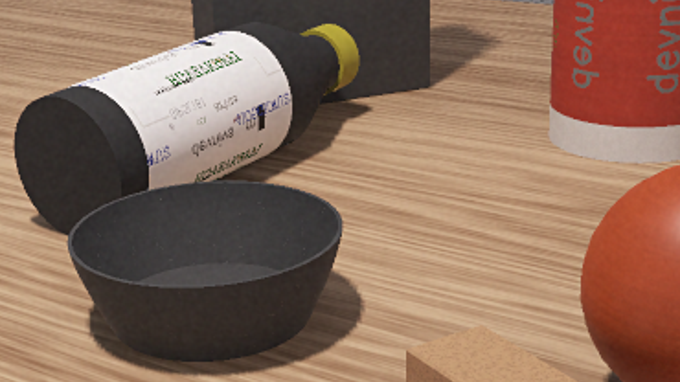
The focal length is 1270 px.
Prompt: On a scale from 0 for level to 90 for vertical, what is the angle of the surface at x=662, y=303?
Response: 77°

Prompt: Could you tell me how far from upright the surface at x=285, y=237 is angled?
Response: 22°

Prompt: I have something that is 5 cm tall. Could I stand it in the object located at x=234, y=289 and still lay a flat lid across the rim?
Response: no

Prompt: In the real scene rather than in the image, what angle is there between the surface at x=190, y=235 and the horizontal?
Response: 68°

